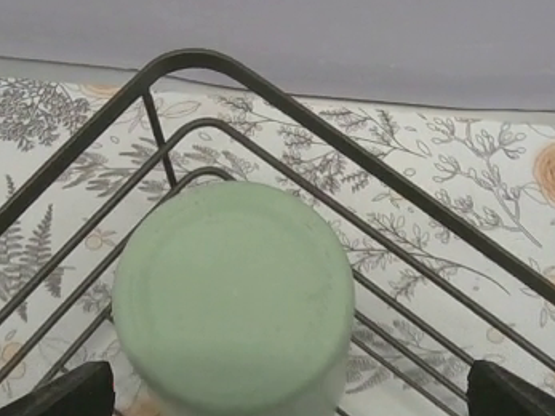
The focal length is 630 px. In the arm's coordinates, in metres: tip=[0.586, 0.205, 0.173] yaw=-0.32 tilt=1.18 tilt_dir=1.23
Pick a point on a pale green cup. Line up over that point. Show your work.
Pale green cup: pixel (235, 285)
Spot straight below the gripper: (288, 380)
Error right in the picture ≈ -0.013 m
Error up in the picture ≈ 0.023 m
Picture right, in the arm's axes = (cos(yaw), sin(yaw)) = (cos(-0.32), sin(-0.32)) = (0.949, -0.315)
Picture up, in the arm's axes = (-sin(yaw), cos(yaw)) = (0.315, 0.949)
Move = error right * picture right + error up * picture up = -0.013 * (0.949, -0.315) + 0.023 * (0.315, 0.949) = (-0.005, 0.026) m
Goal = tip + move = (0.586, 0.205) + (-0.005, 0.026) = (0.581, 0.231) m
Distance to move = sqrt((-0.005)^2 + 0.026^2) = 0.026 m
Lined up to begin with (within 0.02 m)? 0.026 >= 0.02, so no
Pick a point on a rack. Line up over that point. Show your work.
Rack: pixel (424, 378)
Spot straight below the gripper: (288, 380)
Error right in the picture ≈ 0.074 m
Error up in the picture ≈ 0.029 m
Picture right, in the arm's axes = (cos(yaw), sin(yaw)) = (cos(-0.32), sin(-0.32)) = (0.949, -0.315)
Picture up, in the arm's axes = (-sin(yaw), cos(yaw)) = (0.315, 0.949)
Move = error right * picture right + error up * picture up = 0.074 * (0.949, -0.315) + 0.029 * (0.315, 0.949) = (0.079, 0.004) m
Goal = tip + move = (0.586, 0.205) + (0.079, 0.004) = (0.665, 0.209) m
Distance to move = sqrt(0.079^2 + 0.004^2) = 0.079 m
Lined up to begin with (within 0.02 m)? 0.079 >= 0.02, so no
